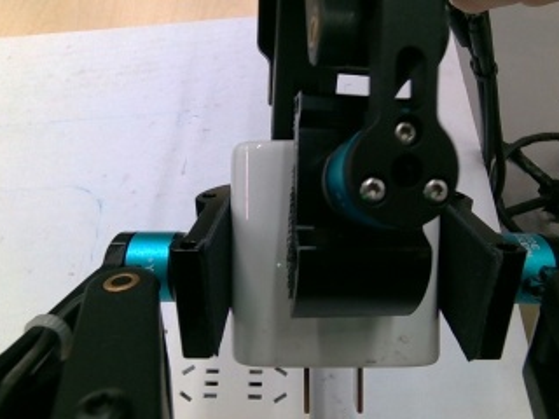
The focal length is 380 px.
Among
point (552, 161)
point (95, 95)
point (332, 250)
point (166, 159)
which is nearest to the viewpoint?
point (332, 250)

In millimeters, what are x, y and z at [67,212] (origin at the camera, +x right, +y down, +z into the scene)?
(-172, 2, 313)

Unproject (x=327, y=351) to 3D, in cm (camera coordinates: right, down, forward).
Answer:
(1.1, 3.4, 8.9)

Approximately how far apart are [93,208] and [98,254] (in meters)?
0.041

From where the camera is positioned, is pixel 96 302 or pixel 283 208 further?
pixel 283 208

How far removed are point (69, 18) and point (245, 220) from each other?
0.454 metres

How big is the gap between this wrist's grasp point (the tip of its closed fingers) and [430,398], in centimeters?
16.8

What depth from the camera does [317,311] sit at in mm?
78

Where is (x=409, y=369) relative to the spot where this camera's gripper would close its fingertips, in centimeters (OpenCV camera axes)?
(6.5, 9.1, 11.5)

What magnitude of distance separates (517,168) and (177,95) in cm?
91.1

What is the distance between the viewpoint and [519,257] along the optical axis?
68mm

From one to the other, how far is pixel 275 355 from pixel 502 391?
0.197 m

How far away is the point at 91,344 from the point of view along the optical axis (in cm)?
5.7

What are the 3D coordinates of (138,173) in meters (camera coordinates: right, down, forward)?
(-0.116, -0.030, 0.320)

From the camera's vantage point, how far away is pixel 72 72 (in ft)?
1.265

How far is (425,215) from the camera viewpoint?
2.59 inches

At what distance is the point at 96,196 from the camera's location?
316 millimetres

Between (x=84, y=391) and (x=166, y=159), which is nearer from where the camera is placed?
(x=84, y=391)

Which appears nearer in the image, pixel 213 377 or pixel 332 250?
pixel 332 250

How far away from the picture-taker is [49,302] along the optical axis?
0.281 m

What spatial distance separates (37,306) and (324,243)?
0.938 feet

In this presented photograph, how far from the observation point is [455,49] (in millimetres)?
333

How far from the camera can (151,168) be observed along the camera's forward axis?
320mm

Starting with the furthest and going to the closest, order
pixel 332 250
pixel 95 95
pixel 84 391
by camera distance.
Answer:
pixel 95 95
pixel 332 250
pixel 84 391

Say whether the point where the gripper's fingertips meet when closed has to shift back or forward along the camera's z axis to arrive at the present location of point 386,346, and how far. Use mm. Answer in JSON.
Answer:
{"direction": "back", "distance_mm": 25}

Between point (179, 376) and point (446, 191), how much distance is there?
20.2cm

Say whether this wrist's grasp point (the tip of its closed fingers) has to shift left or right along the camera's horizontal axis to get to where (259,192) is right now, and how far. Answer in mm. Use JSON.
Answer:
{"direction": "left", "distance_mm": 19}
